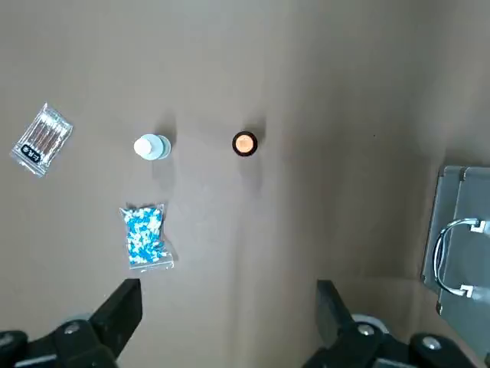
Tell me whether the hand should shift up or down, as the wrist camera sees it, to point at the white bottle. Up.
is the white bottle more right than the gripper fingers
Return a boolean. False
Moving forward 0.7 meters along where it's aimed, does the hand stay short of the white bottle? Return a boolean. False
